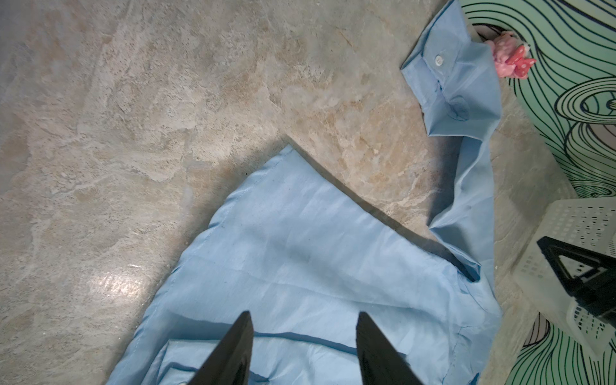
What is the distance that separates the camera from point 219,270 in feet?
0.722

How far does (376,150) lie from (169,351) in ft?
0.984

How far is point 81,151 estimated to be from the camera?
168 millimetres

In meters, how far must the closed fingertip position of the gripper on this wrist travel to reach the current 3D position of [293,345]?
0.213

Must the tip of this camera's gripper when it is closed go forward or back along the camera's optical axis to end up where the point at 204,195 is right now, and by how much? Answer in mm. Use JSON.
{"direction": "forward", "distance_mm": 116}

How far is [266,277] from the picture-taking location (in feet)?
0.790

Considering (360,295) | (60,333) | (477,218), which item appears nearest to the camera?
(60,333)

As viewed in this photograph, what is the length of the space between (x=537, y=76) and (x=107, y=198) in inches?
23.40

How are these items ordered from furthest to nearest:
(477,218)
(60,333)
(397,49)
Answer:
(477,218)
(397,49)
(60,333)

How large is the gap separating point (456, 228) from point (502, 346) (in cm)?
42.1

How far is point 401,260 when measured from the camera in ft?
1.065

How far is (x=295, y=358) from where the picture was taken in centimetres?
27.0

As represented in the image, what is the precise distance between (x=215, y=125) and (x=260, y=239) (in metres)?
0.116

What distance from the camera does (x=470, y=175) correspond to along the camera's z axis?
33.1cm

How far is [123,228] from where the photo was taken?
188 mm

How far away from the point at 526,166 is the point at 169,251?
24.18 inches

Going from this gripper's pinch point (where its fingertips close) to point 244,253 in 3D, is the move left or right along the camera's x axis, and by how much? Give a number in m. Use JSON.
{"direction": "left", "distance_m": 0.062}

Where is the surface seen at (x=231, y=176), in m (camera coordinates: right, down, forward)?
(-0.072, -0.019, 0.217)

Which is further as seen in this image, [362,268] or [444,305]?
[444,305]

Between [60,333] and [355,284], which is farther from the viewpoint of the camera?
[355,284]

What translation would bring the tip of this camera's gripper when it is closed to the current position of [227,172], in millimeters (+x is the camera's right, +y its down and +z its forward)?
(-75, -74, 120)

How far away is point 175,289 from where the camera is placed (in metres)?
0.207

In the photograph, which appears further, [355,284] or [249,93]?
[355,284]

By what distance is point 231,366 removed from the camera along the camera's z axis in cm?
6.7

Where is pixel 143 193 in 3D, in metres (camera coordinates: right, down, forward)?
(-0.141, -0.003, 0.189)

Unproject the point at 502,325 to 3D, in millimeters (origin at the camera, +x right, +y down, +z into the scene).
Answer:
(478, 288, 518)

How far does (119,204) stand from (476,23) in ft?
1.599
